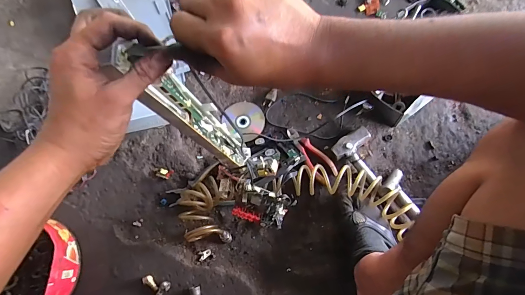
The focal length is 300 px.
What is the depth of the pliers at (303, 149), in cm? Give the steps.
Opposite edges: (293, 128), (334, 176)
True size across the line of sight ≈ 16.4 cm
Apparent size = √((334 - 293)² + (176 - 128)²) = 63 px
Distance from the camera = focal length × true size / apparent size = 300 × 16.4 / 63 = 78.1 cm
